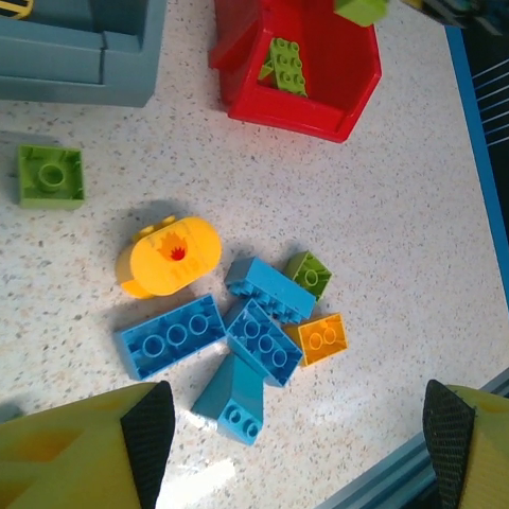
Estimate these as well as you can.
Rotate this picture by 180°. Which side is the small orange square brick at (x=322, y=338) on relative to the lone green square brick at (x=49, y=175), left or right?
Left.

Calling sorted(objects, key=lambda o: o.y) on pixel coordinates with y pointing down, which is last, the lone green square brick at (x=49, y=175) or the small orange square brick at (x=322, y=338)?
The small orange square brick.

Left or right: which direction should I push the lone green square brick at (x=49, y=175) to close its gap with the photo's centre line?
Right.

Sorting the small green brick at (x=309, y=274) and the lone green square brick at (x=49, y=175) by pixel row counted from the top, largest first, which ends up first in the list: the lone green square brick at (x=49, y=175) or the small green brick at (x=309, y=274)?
The small green brick.

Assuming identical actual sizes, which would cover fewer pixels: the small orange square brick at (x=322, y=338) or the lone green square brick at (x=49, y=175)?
The small orange square brick.

